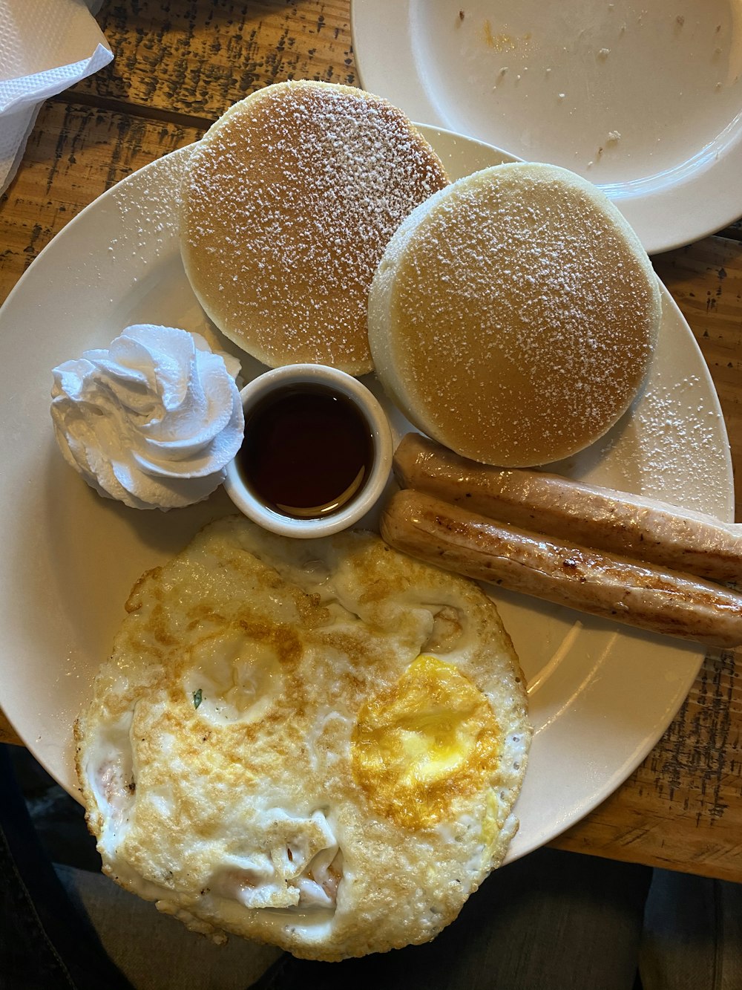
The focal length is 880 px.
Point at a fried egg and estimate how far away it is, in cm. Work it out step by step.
Location: (305, 743)
Edges: (87, 711), (522, 774)
Apparent size = √((522 − 87)² + (774 − 711)²) = 440 px
True size ≈ 16.5 cm
Depth = focal length × true size ÷ apparent size = 880 × 16.5 ÷ 440 = 33.0 cm
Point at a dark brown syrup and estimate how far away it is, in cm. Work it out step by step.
Location: (306, 451)
Edges: (267, 505), (343, 395)
Apparent size = √((343 − 267)² + (505 − 395)²) = 134 px
True size ≈ 5.2 cm
Depth = focal length × true size ÷ apparent size = 880 × 5.2 ÷ 134 = 34.1 cm
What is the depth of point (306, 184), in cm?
32.5
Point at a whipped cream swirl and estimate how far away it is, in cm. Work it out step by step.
Location: (150, 417)
Edges: (52, 407), (243, 427)
Apparent size = √((243 − 52)² + (427 − 407)²) = 192 px
True size ≈ 6.8 cm
Depth = focal length × true size ÷ apparent size = 880 × 6.8 ÷ 192 = 31.2 cm
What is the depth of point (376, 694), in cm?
33.8
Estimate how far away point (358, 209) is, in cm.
32.8
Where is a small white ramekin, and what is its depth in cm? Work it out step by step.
Location: (377, 442)
Edges: (298, 537), (334, 368)
Apparent size = √((334 − 298)² + (537 − 368)²) = 173 px
True size ≈ 6.3 cm
Depth = focal length × true size ÷ apparent size = 880 × 6.3 ÷ 173 = 32.0 cm
